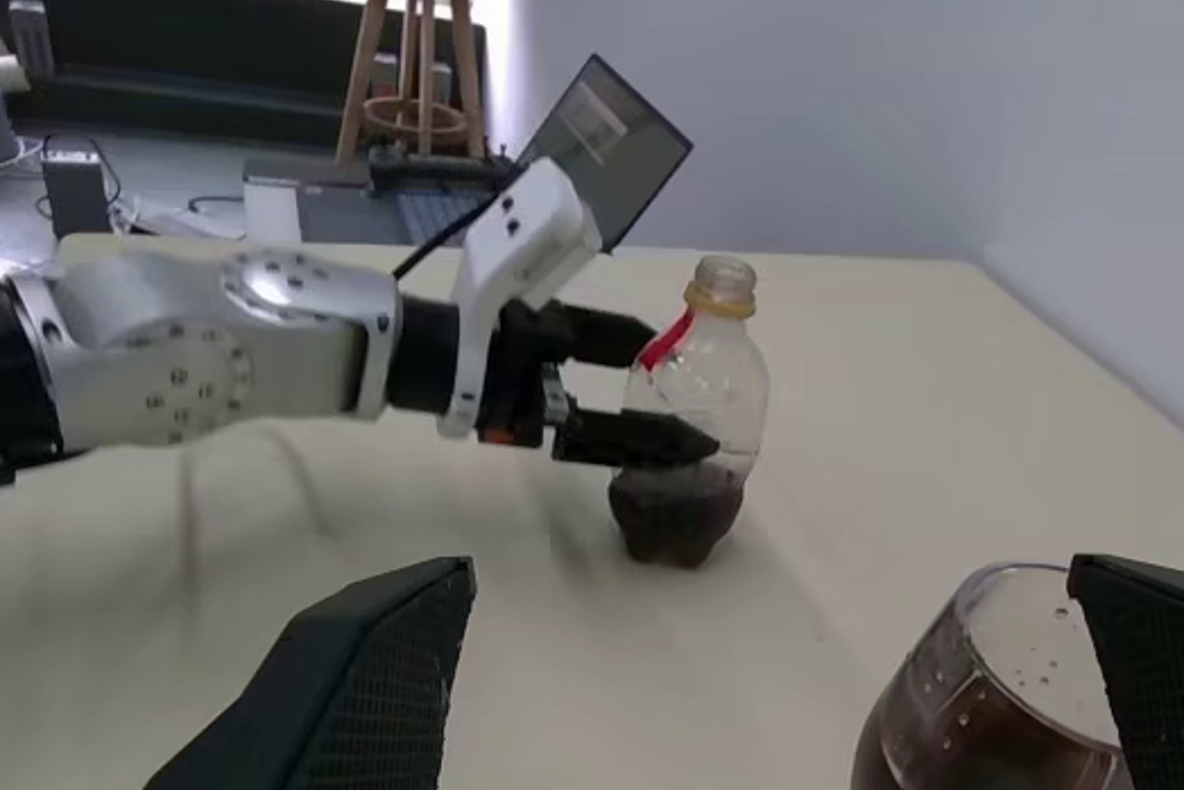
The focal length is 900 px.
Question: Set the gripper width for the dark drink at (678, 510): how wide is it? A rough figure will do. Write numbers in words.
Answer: six centimetres

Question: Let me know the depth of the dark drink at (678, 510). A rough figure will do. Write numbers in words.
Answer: forty-two centimetres

